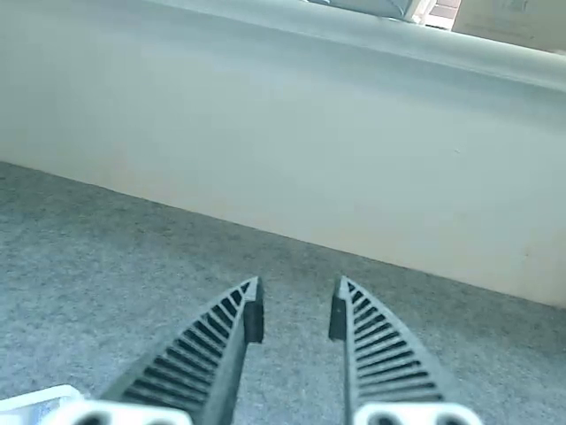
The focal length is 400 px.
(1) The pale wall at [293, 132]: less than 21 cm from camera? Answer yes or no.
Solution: No.
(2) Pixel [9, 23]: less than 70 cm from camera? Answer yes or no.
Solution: Yes.
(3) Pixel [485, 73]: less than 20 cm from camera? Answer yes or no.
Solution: No.
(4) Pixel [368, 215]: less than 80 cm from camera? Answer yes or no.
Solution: Yes.
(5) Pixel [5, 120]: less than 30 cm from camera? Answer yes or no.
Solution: No.
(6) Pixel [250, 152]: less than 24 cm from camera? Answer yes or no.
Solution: No.
